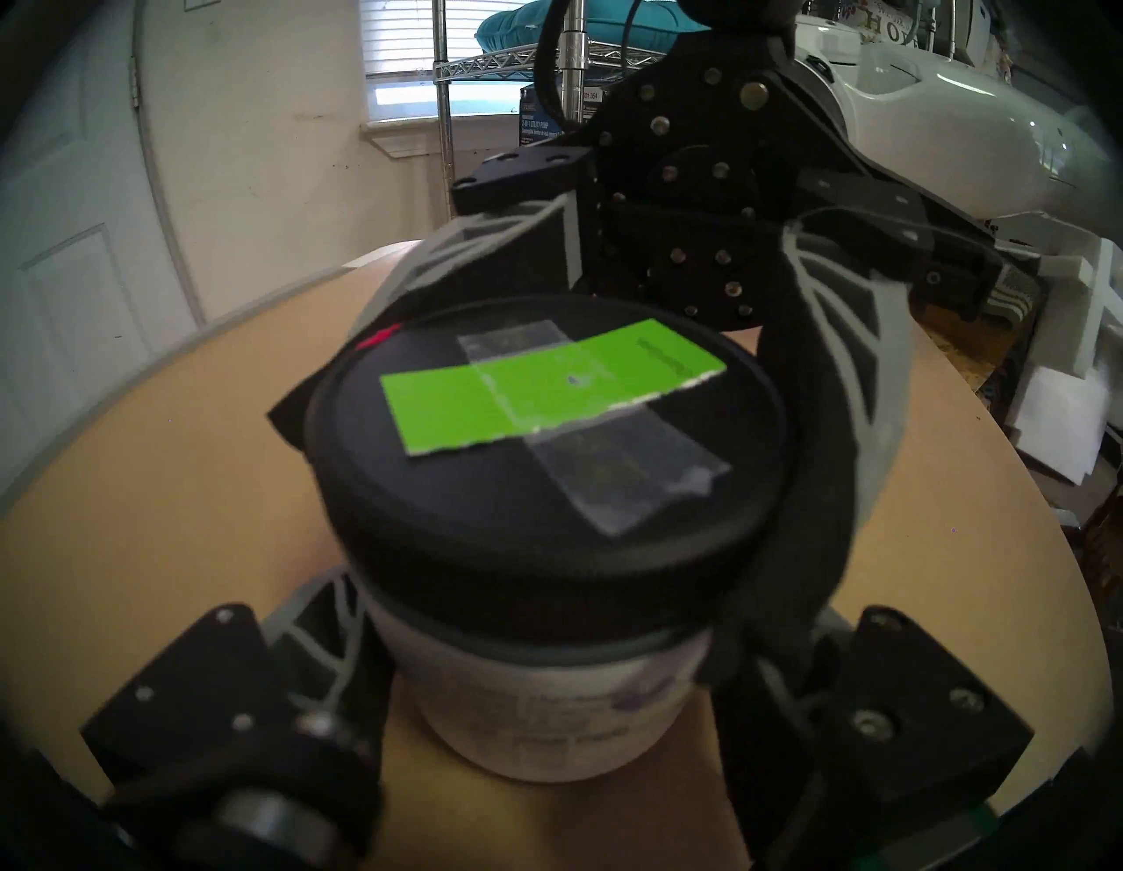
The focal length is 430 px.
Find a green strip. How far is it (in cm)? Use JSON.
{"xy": [481, 419], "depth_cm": 6.3}
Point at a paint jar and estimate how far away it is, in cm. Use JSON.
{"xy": [547, 566], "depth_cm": 4.5}
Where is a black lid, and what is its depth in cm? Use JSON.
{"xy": [470, 536], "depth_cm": 4.6}
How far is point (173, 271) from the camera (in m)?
0.683
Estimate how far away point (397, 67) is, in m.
0.766
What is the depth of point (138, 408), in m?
0.179
